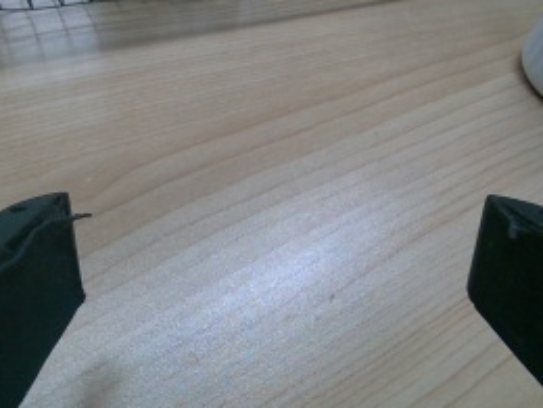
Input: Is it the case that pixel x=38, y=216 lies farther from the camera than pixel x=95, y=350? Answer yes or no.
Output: no
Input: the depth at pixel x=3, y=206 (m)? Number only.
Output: 0.143
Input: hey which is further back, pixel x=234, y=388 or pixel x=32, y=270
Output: pixel x=234, y=388
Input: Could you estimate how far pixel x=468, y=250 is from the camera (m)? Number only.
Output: 0.175
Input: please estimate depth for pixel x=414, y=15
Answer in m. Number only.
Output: 0.272
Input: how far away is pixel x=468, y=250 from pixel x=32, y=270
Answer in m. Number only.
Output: 0.153
